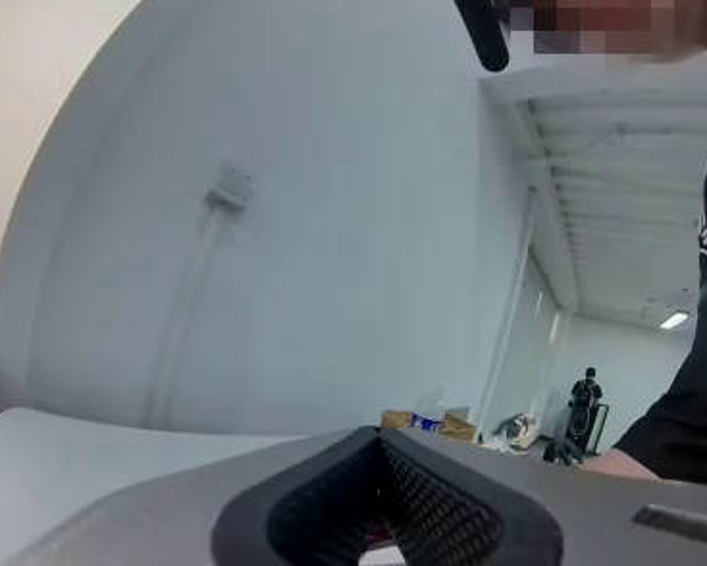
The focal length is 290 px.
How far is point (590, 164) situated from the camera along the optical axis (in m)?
1.726

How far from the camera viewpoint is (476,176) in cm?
135.4

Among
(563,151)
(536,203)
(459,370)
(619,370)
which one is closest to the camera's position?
(459,370)

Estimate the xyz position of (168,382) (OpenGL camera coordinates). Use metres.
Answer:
(-0.394, -0.208, -0.549)

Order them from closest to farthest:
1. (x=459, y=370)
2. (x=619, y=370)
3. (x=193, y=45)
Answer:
(x=193, y=45), (x=459, y=370), (x=619, y=370)

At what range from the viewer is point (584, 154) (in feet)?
5.493

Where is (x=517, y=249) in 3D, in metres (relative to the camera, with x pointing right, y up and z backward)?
(1.197, 0.252, -1.936)

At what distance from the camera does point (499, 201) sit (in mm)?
1605

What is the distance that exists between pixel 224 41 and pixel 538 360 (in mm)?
4690

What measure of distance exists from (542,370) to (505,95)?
440.3 centimetres

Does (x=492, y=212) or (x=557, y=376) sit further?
(x=557, y=376)

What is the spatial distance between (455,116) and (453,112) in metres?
0.024

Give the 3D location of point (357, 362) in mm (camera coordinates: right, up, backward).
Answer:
(11, -257, -914)

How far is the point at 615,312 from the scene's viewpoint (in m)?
3.873

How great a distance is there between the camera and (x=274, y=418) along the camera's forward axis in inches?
28.59

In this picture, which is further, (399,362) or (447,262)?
(447,262)

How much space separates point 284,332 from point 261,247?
22.1 centimetres

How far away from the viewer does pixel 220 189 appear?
1.853 feet

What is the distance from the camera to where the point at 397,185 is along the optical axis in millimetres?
951

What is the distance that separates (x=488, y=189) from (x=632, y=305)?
423.6cm

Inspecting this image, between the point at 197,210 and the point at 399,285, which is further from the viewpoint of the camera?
the point at 399,285

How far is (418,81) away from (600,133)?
148.8 centimetres

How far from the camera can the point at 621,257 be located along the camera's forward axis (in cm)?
257.1
